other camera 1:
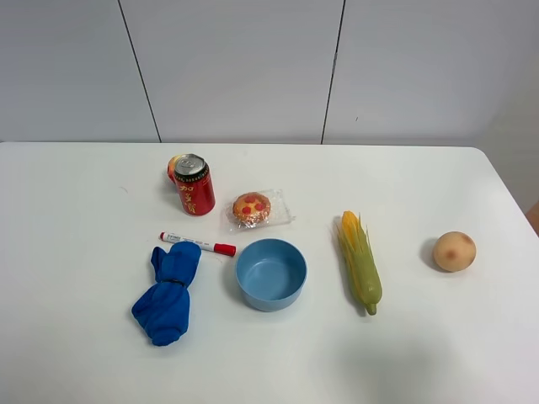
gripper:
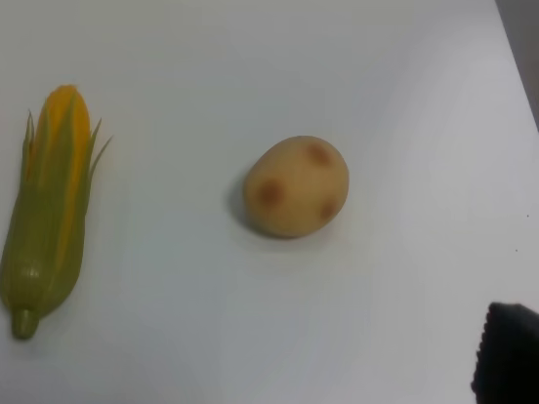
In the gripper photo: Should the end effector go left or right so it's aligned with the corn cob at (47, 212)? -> Easy: left.
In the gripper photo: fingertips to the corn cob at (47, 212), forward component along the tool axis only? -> Approximately 24.9 centimeters.
